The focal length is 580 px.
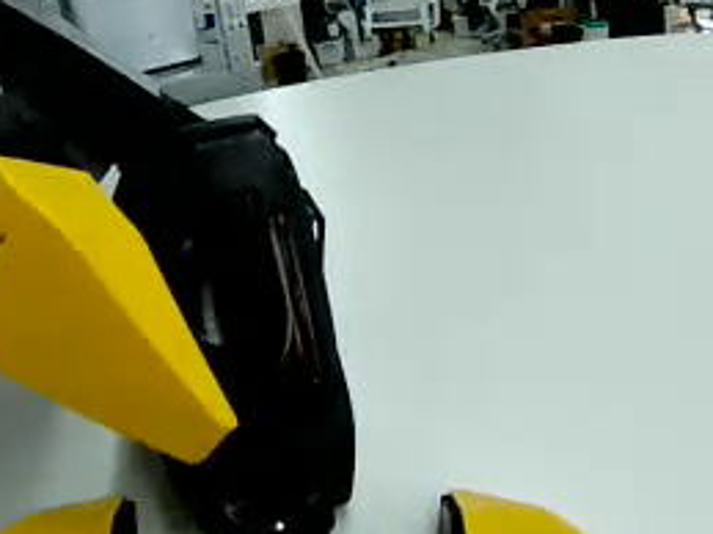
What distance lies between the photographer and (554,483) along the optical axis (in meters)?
0.131

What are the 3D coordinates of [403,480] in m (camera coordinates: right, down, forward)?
(0.013, 0.054, 0.140)

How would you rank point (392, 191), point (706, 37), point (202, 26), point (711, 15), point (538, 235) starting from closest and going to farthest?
point (538, 235) < point (392, 191) < point (706, 37) < point (202, 26) < point (711, 15)

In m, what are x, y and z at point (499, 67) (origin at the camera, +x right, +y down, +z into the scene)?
(0.152, -0.204, 0.567)

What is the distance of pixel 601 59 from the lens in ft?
1.874

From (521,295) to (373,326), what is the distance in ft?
0.181

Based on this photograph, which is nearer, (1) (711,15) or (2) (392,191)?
(2) (392,191)

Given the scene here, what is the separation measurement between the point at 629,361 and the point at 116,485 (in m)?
0.154

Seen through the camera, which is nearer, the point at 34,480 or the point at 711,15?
the point at 34,480

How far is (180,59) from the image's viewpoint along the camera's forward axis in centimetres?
115.3

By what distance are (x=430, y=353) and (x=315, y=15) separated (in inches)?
194.31

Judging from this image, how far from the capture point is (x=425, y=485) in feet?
0.449

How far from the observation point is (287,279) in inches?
4.62

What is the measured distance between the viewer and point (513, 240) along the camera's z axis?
0.241m

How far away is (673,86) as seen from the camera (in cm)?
44.6

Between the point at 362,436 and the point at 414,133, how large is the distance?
0.921 feet

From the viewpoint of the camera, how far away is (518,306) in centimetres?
20.0

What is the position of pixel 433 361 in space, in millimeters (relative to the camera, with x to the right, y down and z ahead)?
(24, 30, 180)

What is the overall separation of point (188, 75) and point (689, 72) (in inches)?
34.28

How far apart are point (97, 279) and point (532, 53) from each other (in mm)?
662

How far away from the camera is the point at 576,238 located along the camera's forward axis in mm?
236

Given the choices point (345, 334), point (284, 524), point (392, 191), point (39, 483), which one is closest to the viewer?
point (284, 524)

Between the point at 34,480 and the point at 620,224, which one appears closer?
the point at 34,480
